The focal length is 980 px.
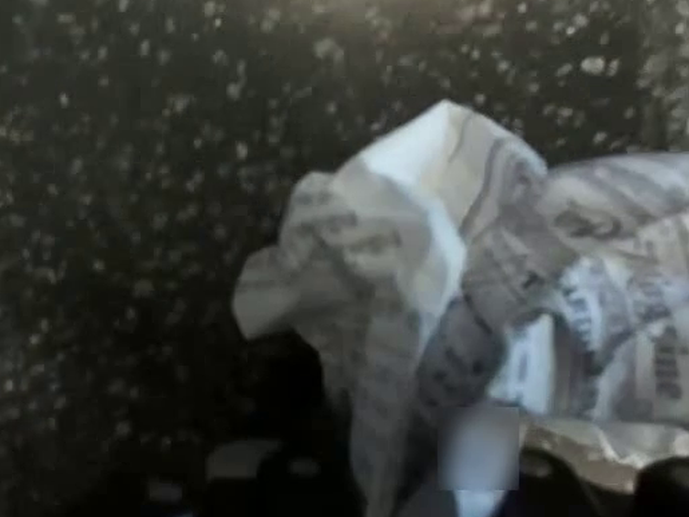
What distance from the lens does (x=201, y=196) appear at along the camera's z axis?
6.49 inches

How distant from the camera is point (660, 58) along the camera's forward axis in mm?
168

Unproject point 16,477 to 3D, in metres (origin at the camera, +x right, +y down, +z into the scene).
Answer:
(-0.059, 0.040, 0.171)

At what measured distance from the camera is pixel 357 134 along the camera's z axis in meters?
0.166

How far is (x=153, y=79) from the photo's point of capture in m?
0.160

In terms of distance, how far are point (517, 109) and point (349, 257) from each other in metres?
0.044

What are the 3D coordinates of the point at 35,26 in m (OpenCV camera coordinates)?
(-0.051, -0.038, 0.157)

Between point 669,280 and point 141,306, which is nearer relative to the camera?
point 669,280

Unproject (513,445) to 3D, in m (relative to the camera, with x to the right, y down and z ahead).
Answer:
(0.021, 0.024, 0.131)

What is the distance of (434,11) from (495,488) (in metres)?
0.077

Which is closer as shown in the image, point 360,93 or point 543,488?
point 543,488

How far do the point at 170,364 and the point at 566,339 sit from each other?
6.9 centimetres

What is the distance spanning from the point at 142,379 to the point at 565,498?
7.6 cm

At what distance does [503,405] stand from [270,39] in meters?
0.070

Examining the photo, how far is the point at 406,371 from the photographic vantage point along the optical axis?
13.1 centimetres

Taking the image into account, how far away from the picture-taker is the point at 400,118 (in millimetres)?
166

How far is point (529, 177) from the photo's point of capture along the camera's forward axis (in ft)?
0.493

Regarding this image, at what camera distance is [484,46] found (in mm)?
165

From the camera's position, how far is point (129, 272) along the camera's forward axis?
166 mm
